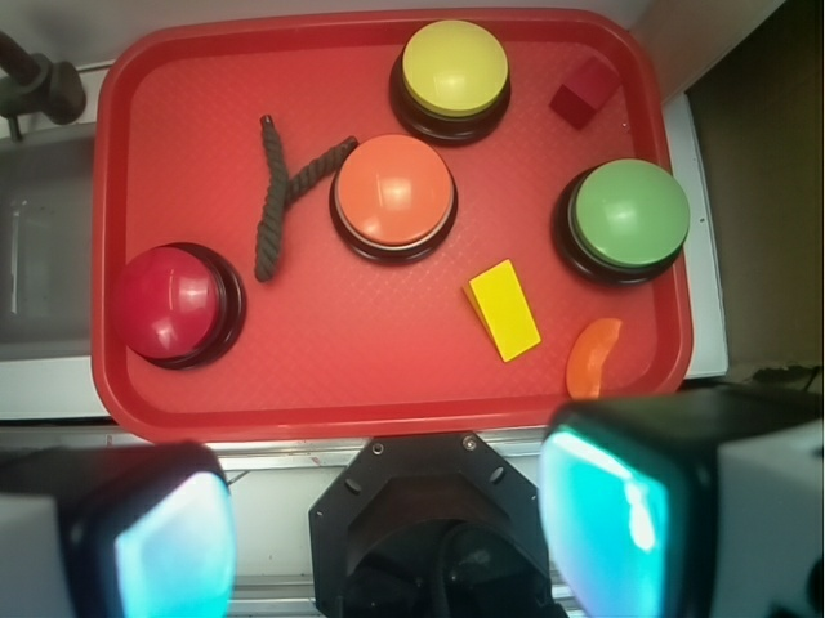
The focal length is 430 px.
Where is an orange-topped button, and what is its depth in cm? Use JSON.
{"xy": [393, 189], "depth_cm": 25.7}
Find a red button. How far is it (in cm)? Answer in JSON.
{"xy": [164, 301], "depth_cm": 25.1}
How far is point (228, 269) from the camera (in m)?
0.275
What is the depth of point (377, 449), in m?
0.263
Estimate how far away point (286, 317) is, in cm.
28.5
